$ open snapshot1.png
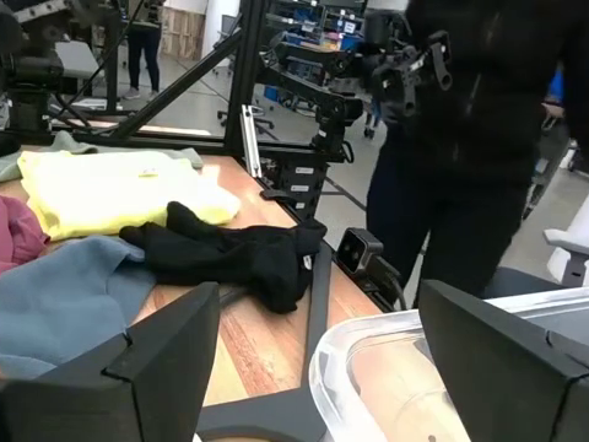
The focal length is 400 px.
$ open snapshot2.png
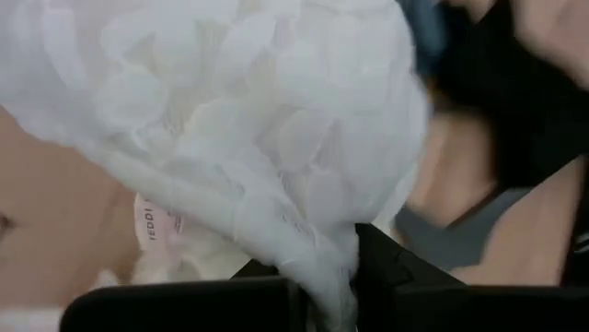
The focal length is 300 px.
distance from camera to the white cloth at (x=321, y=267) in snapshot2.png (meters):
0.073
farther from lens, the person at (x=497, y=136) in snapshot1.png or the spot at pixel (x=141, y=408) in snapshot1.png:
person at (x=497, y=136) in snapshot1.png
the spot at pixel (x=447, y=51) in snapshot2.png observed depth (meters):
0.270
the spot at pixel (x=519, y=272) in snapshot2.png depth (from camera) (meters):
0.304
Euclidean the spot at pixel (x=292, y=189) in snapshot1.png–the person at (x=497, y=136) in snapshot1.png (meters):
0.428
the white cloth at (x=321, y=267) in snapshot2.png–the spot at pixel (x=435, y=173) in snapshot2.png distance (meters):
0.251
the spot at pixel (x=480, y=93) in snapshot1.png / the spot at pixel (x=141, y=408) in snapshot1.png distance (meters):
0.705
